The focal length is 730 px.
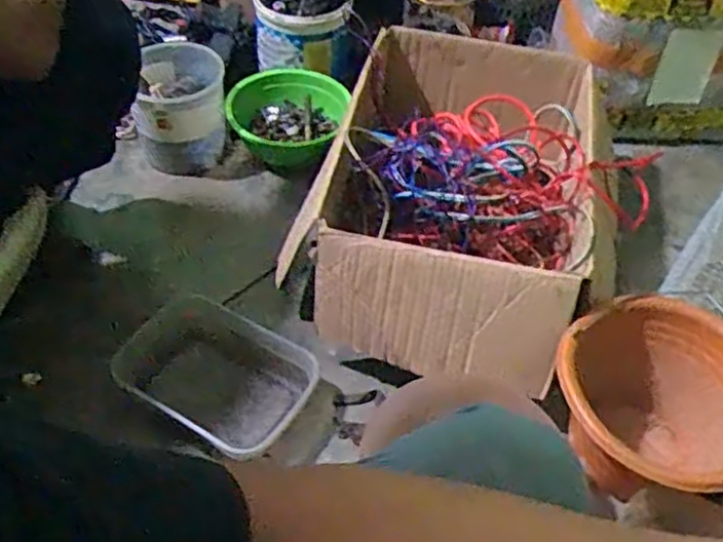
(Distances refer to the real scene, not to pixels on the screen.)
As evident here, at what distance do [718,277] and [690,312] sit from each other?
11.47 inches

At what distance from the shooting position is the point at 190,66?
4.317 ft

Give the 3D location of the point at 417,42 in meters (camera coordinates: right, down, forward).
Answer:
(0.095, -0.387, 1.242)

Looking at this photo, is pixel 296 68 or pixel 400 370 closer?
pixel 400 370

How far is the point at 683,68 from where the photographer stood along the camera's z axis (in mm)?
1232

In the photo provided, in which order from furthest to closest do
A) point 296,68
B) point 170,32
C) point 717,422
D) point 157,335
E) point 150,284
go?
1. point 170,32
2. point 296,68
3. point 150,284
4. point 157,335
5. point 717,422

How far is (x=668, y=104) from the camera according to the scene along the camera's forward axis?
1289mm

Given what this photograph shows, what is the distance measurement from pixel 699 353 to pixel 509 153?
383mm

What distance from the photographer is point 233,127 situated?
49.73 inches

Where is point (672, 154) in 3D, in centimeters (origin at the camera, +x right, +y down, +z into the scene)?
(57.9, -21.7, 136.7)

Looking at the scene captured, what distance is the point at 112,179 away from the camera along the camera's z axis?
4.201 feet

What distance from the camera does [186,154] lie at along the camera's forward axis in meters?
1.29

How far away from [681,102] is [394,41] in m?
0.52

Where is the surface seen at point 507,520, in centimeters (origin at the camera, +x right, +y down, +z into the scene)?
(6.5, 11.2, 32.8)

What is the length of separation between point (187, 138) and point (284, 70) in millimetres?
247

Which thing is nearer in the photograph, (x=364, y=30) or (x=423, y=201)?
(x=423, y=201)

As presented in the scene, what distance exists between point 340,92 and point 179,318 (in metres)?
0.57

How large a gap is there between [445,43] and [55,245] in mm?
725

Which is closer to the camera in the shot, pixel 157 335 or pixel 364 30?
pixel 157 335

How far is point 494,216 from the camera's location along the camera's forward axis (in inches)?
41.12

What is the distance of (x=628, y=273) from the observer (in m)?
1.37

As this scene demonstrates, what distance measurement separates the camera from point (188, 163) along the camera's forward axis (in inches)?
51.15

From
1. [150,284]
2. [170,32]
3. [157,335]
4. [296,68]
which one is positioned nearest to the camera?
[157,335]
